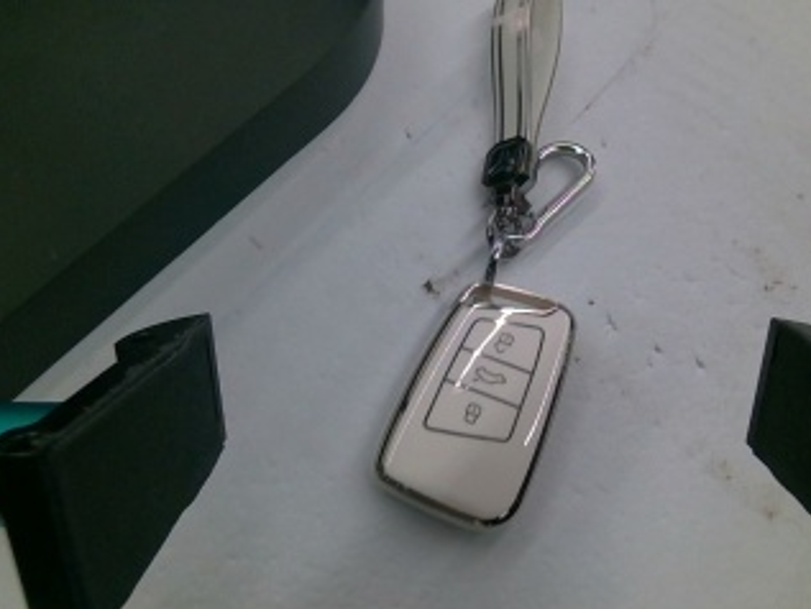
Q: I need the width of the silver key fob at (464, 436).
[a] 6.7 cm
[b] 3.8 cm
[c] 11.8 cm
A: [b] 3.8 cm
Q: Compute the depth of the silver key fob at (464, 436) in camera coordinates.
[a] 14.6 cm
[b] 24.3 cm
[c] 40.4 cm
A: [a] 14.6 cm
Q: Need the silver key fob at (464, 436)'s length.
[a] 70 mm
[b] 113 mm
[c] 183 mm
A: [a] 70 mm
